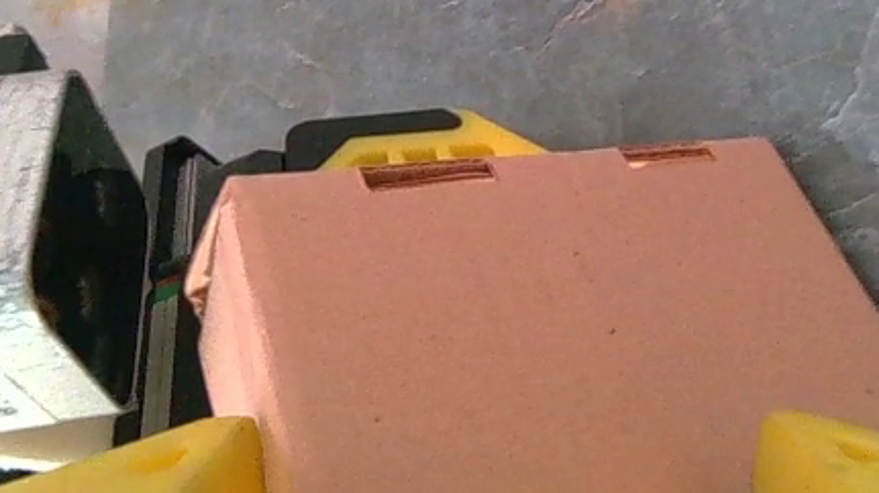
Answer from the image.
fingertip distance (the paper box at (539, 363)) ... 14 millimetres
